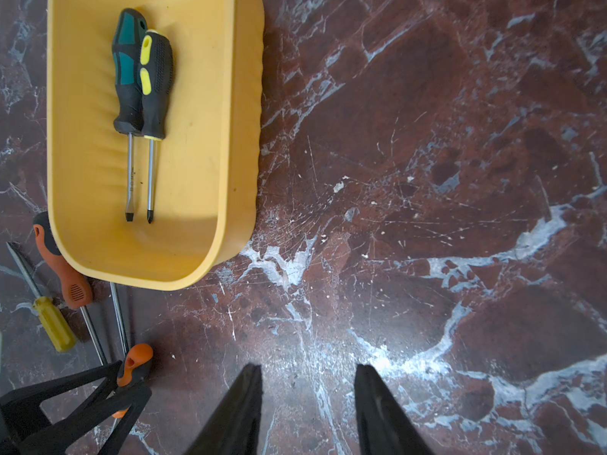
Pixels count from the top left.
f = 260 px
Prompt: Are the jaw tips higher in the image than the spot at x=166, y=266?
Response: No

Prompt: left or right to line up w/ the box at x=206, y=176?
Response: Left

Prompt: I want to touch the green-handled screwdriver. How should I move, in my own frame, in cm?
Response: Left 16.3 centimeters / up 7.5 centimeters / forward 18.8 centimeters

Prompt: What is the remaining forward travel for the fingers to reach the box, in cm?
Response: 16.4 centimeters

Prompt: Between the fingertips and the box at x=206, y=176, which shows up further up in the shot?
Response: The box at x=206, y=176

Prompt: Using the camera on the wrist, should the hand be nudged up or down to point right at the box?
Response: Up

